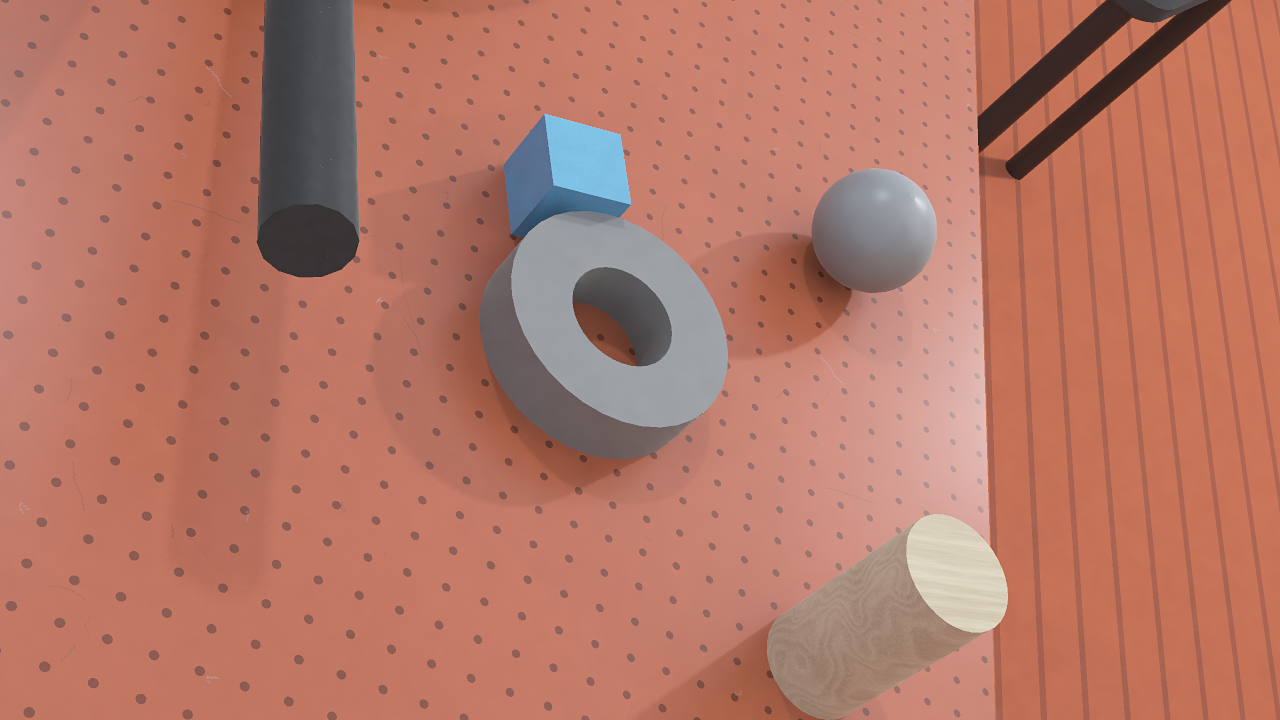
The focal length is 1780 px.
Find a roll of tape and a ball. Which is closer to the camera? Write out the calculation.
Roll of tape: pixel (576, 372), depth: about 47.2 cm
Ball: pixel (874, 230), depth: about 55.0 cm
Depths: 47.2 < 55.0
Closer: roll of tape
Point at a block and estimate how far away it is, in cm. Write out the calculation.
Position in the image: (565, 173)
Edge pixels: (505, 180), (624, 162)
Size in the image = sqrt((624 - 505)^2 + (180 - 162)^2) = 120 px
True size: about 3.5 cm
Depth = focal length * true size / size in the image = 1780 * 3.5 / 120 = 51.9 cm
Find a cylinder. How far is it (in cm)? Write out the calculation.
Position in the image: (887, 617)
Edge pixels: (776, 681), (992, 552)
Size in the image = sqrt((992 - 776)^2 + (681 - 552)^2) = 252 px
True size: about 6.9 cm
Depth = focal length * true size / size in the image = 1780 * 6.9 / 252 = 48.7 cm
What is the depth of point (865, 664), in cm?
45.8
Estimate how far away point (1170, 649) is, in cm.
185.5
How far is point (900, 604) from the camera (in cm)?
44.2
